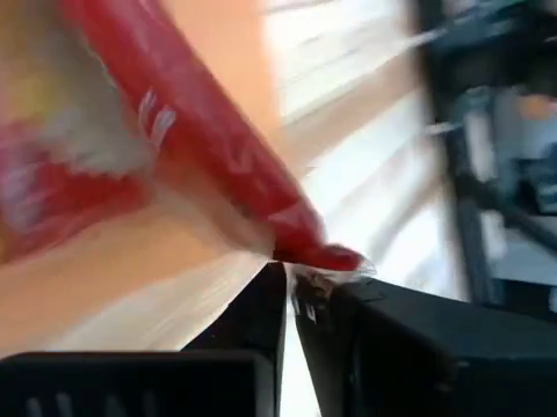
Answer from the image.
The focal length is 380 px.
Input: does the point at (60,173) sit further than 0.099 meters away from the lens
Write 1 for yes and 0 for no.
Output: 1
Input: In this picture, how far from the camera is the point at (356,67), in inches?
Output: ~15.6 inches.
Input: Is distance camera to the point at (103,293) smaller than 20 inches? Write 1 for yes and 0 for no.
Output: 1
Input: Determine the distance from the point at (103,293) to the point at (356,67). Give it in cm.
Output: ~32.9 centimeters.
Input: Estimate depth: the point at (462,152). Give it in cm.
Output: ~55.0 centimeters.
